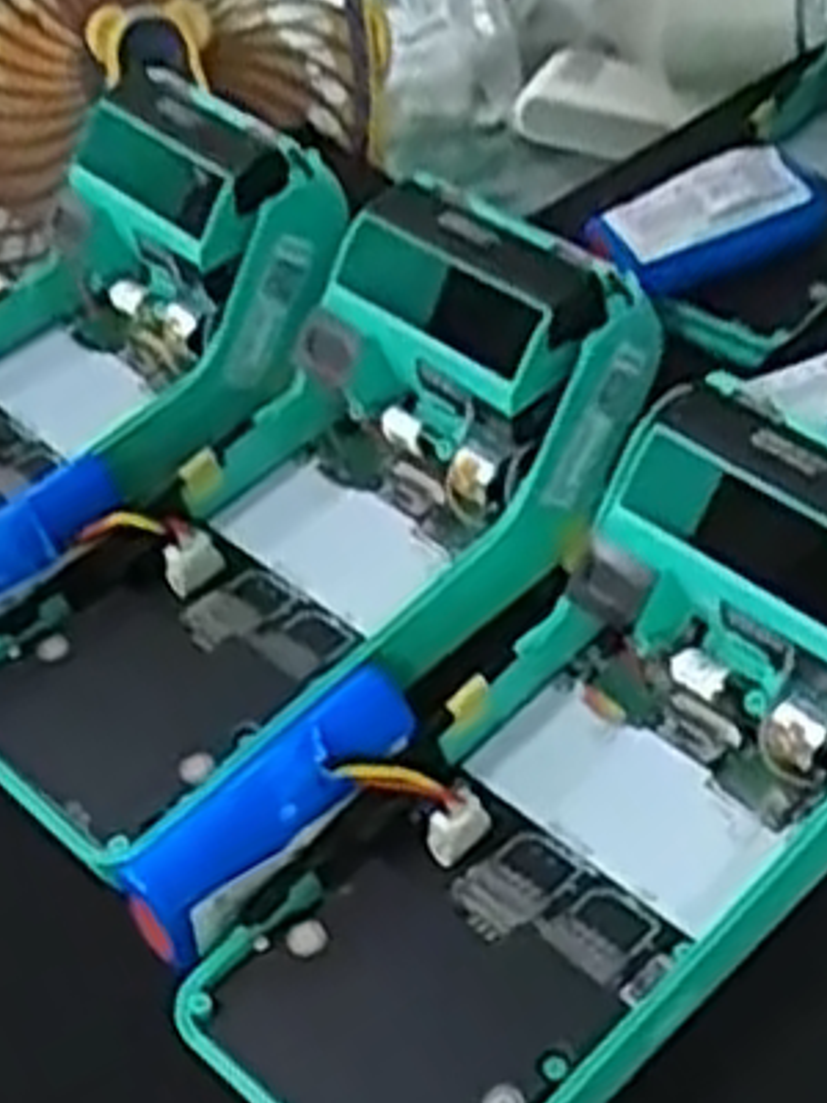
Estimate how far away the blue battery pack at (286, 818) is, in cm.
34.4
